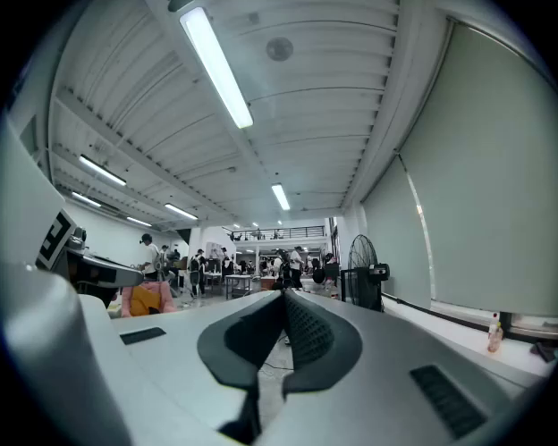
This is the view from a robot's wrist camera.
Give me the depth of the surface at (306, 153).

Close to 226.9 cm.

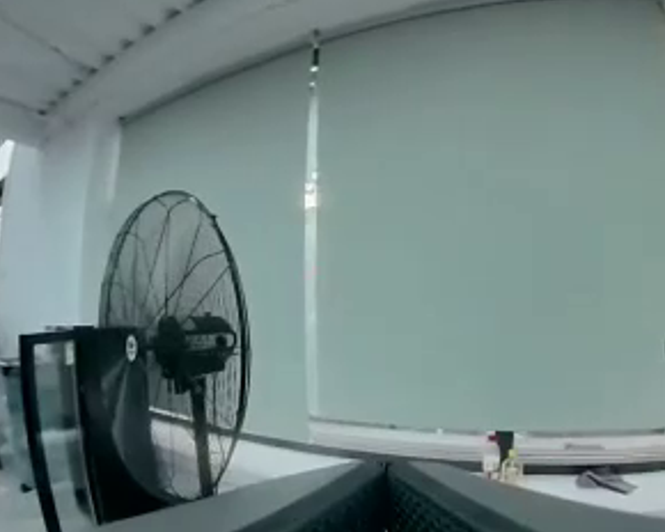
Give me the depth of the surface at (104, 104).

Close to 254.6 cm.

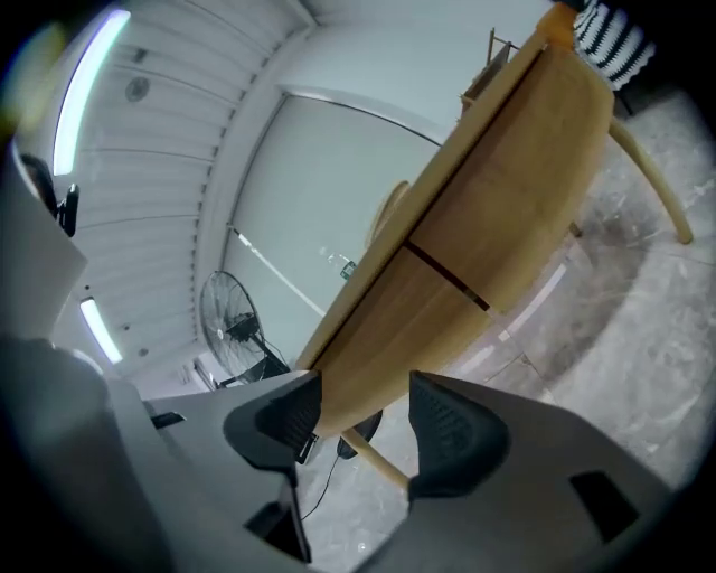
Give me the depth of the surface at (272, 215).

Close to 175.2 cm.

